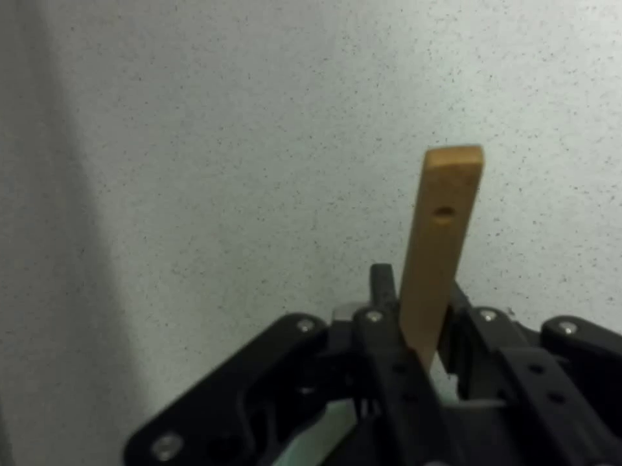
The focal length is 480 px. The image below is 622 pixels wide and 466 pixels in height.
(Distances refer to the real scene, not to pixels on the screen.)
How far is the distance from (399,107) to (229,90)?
14.5 cm

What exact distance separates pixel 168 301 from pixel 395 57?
277 mm

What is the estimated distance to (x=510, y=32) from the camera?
306 millimetres

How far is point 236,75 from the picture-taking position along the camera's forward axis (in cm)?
38.9

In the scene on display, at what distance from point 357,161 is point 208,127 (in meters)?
0.136

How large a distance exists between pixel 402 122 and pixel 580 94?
0.111 metres

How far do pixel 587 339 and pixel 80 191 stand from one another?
18.00 inches

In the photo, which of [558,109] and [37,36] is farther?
[37,36]

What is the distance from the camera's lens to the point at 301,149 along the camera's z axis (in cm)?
36.8

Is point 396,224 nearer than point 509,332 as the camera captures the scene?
No

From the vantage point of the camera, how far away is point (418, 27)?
0.330m

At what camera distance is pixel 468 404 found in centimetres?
9.6

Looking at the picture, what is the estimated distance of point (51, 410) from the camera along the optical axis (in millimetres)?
397

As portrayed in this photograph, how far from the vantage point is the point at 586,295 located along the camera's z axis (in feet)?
0.960

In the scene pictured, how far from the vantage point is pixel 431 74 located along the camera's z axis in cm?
32.7

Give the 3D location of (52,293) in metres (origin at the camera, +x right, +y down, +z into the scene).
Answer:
(-0.233, 0.055, 0.432)

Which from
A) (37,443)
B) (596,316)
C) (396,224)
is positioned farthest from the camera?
(37,443)

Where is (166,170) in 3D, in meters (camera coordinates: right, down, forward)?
(-0.127, -0.055, 0.420)

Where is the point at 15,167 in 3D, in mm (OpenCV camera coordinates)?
(-270, -60, 439)

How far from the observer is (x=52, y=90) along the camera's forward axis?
472 millimetres

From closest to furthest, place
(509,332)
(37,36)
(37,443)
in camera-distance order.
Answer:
(509,332), (37,443), (37,36)

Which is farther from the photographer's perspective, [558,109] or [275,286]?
[275,286]

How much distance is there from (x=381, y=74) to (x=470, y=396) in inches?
10.57
